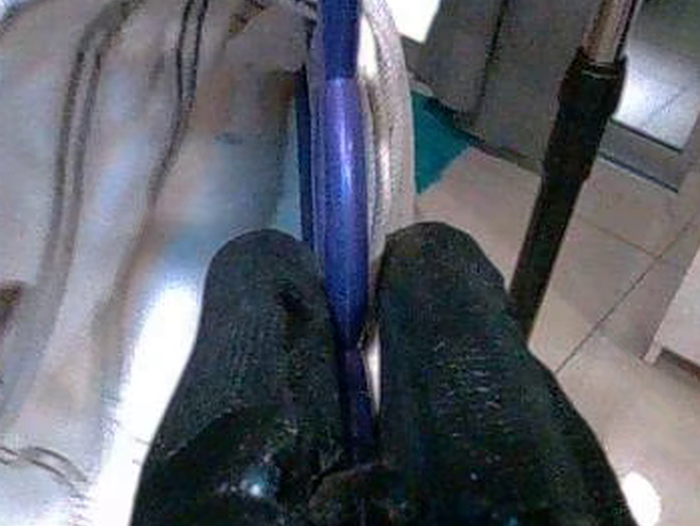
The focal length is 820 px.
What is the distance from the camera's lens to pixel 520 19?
1.230 metres

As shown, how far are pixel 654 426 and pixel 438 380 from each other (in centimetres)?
110.4

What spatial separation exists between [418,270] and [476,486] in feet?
0.092

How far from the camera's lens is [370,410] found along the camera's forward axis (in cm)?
8.5

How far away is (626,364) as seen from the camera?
115.3cm

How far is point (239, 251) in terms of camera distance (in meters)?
0.089

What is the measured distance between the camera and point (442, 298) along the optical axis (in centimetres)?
7.9

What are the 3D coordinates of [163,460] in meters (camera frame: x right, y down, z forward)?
(-0.015, 0.015, 0.064)

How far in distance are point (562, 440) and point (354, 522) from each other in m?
0.017

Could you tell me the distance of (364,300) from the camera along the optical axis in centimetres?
8.7

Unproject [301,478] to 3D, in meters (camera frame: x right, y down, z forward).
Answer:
(-0.004, 0.016, 0.062)

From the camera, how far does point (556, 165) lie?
1.582ft

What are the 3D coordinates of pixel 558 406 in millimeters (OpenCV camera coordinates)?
(17, 12, 69)

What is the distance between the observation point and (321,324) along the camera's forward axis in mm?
77

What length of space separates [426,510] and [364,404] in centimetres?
2.3

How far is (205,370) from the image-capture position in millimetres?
70
